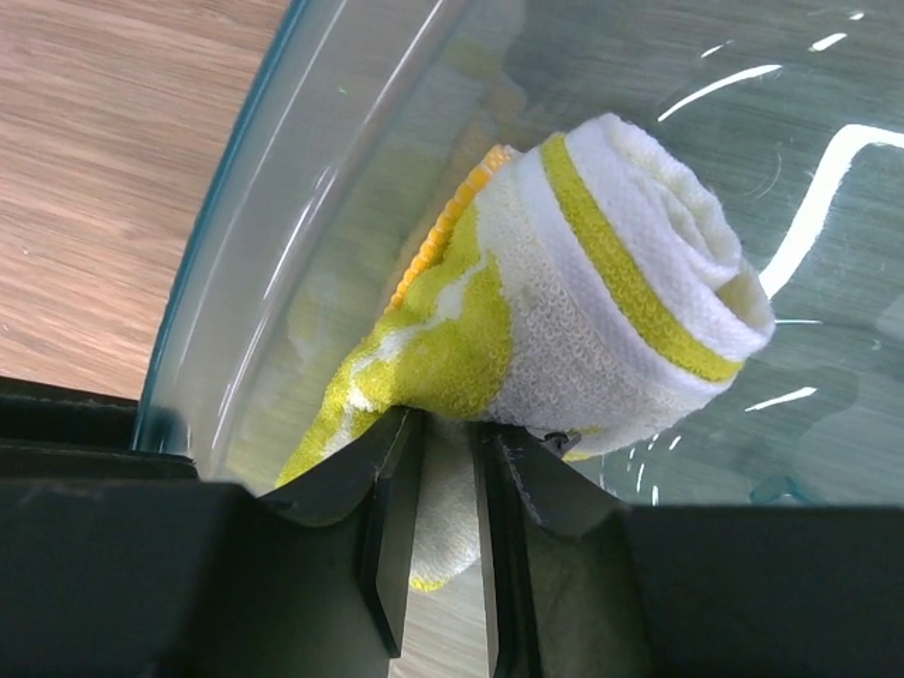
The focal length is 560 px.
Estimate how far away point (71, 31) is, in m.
0.16
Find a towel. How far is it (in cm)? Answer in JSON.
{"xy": [579, 295], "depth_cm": 9.1}
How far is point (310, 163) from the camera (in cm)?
15.7
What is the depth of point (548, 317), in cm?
9.6
